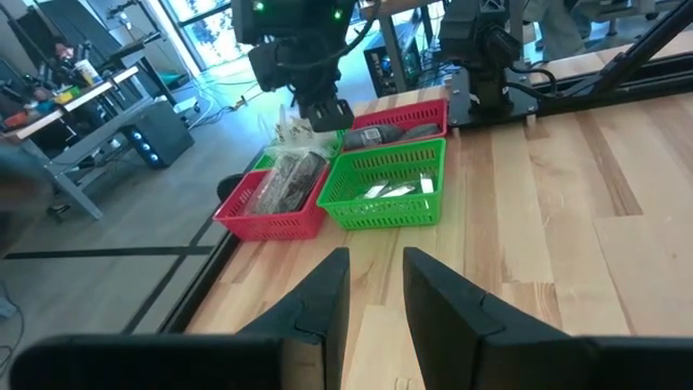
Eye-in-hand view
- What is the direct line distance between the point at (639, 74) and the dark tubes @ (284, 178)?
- approx. 0.51m
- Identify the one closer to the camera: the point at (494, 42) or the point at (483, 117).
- the point at (494, 42)
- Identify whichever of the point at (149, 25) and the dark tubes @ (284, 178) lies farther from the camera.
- the point at (149, 25)
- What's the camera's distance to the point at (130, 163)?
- approx. 3.72m
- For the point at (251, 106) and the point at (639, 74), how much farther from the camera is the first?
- approx. 3.56m
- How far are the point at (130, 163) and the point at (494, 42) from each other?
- approx. 4.13m
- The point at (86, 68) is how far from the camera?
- approx. 3.13m
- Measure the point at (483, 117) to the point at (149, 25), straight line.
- approx. 4.77m
